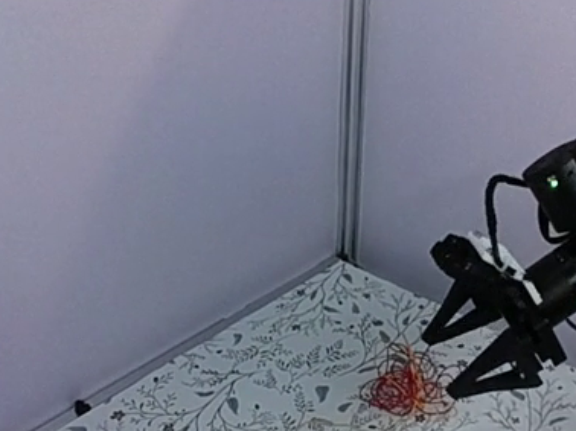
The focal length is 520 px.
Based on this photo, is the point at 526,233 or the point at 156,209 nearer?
the point at 156,209

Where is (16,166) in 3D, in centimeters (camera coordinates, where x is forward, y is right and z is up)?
(51.6, -29.7, 5.8)

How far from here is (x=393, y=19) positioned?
780mm

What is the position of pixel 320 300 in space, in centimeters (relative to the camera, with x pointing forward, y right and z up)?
(84.0, 5.3, -13.9)

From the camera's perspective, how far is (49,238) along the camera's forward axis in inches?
22.39

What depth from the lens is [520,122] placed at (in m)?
0.685

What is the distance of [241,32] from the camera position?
682 mm

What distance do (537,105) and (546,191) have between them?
336mm

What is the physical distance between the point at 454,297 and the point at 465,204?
0.393 metres

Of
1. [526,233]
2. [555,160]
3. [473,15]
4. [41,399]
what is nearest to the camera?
[555,160]

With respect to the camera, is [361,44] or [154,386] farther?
[361,44]

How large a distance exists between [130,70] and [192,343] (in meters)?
0.403

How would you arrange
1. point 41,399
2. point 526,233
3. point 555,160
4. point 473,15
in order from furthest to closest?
1. point 526,233
2. point 473,15
3. point 41,399
4. point 555,160

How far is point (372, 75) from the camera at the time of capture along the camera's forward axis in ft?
2.776

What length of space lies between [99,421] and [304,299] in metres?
0.384

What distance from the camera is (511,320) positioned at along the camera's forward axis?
0.375 meters

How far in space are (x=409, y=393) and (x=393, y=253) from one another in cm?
33.9

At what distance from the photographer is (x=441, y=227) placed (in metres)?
0.845

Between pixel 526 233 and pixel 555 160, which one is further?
pixel 526 233

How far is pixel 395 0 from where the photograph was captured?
2.509 ft

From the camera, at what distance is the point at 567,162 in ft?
1.216

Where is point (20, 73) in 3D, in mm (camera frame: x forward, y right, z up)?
(489, -283, 152)

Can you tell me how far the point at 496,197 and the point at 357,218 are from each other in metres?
0.291
